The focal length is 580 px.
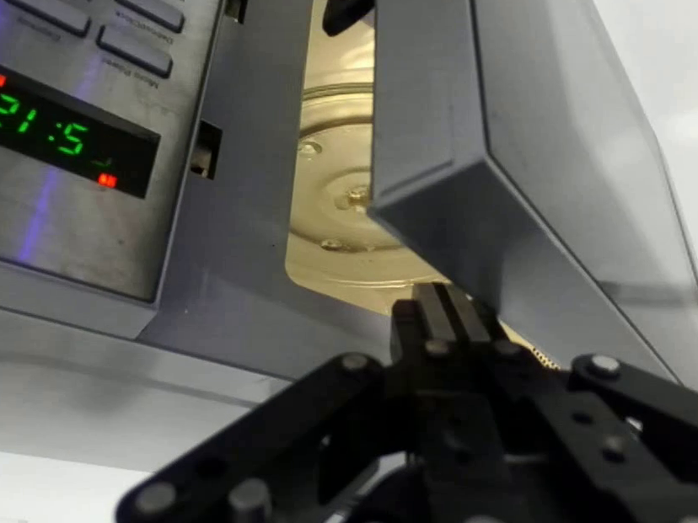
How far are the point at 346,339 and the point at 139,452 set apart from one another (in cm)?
18.6

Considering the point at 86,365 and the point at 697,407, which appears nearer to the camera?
the point at 697,407

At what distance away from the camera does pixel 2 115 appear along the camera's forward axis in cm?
14.9

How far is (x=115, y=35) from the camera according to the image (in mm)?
179

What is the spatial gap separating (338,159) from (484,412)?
341 millimetres

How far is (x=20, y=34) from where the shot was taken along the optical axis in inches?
6.30

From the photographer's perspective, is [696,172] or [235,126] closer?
[235,126]

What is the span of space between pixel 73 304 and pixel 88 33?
86 millimetres

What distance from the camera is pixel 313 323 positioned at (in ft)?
0.723

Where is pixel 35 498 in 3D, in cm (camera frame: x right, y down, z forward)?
(-21.0, 15.9, 38.1)

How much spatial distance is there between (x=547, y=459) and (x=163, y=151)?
0.137m

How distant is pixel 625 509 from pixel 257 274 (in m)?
0.155

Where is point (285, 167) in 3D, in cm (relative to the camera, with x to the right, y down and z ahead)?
(-2.7, -4.0, 24.3)

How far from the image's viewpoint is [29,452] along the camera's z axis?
353 mm

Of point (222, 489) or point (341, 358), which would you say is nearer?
point (222, 489)

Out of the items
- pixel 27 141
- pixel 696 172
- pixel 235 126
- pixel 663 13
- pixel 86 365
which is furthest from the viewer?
pixel 696 172

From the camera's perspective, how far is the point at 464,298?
159mm

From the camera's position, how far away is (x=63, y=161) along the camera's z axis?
0.155 meters

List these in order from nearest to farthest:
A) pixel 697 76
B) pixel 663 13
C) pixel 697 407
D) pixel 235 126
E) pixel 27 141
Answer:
pixel 697 407
pixel 27 141
pixel 235 126
pixel 663 13
pixel 697 76

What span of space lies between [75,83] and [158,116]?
0.025 metres

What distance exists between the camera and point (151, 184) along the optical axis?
16.9cm

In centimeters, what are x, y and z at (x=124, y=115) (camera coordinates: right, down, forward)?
(-6.8, -4.4, 17.2)

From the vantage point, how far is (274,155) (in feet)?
0.795
